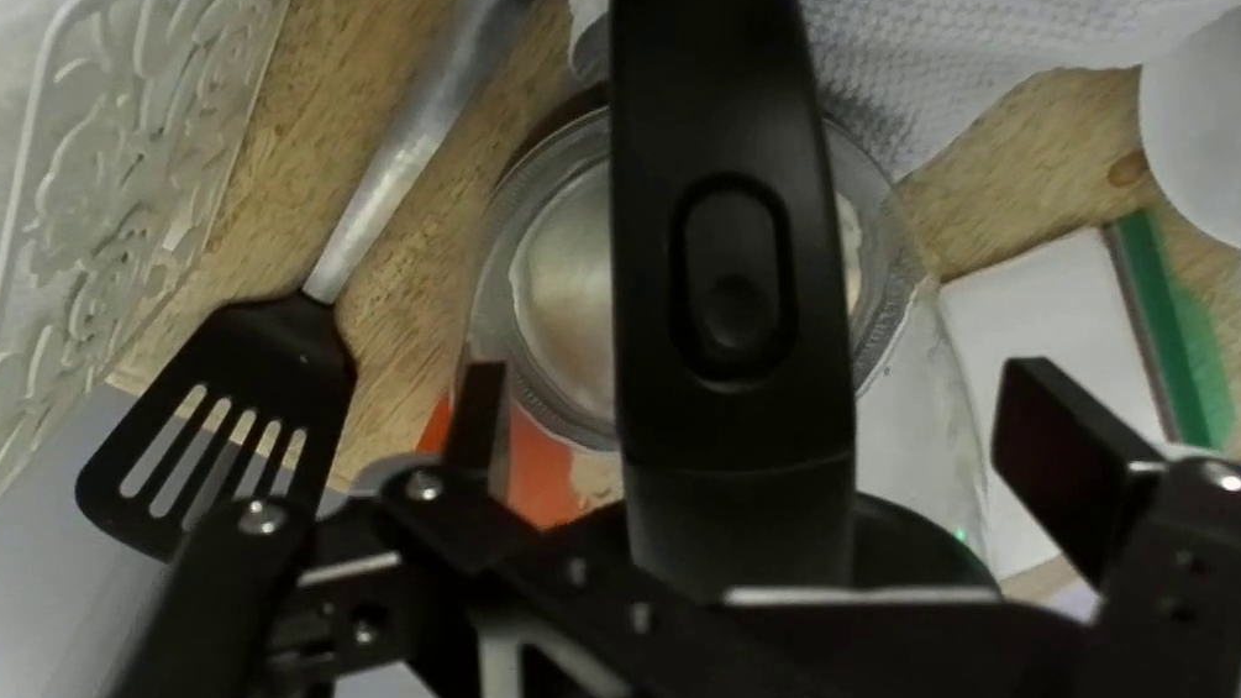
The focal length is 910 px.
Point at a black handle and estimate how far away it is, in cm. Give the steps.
Pixel: (731, 131)
Edge pixels: (611, 243), (839, 232)
Span in the image = √((839 − 611)² + (243 − 232)²) = 228 px
Real span ≈ 3.5 cm
Depth = focal length × real span ÷ span in the image = 910 × 3.5 ÷ 228 = 14.0 cm
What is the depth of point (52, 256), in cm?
18.6
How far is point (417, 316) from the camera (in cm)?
36.1
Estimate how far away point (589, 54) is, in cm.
28.3
